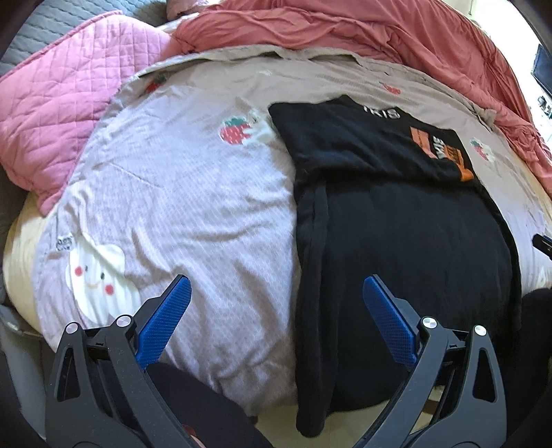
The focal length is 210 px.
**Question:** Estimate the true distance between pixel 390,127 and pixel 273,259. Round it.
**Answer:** ~11 inches

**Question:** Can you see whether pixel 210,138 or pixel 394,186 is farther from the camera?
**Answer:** Pixel 210,138 is further.

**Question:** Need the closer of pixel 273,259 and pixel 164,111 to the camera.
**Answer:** Pixel 273,259 is the nearer one.

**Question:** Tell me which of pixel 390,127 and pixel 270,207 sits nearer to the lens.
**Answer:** Pixel 270,207 is in front.

